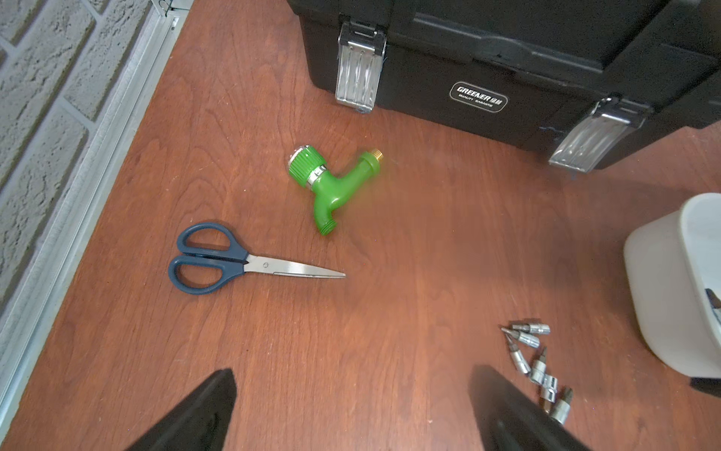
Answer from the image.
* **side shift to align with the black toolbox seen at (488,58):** Right: 12.1 centimetres
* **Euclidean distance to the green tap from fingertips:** 19.5 centimetres
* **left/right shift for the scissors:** Left: 11.7 centimetres
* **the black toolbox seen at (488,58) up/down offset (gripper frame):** Up: 11.6 centimetres
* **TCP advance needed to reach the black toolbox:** 20.7 centimetres
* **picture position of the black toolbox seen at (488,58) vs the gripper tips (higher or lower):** Higher
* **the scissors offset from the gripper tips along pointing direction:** 14.3 centimetres
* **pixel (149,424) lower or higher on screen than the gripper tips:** Lower
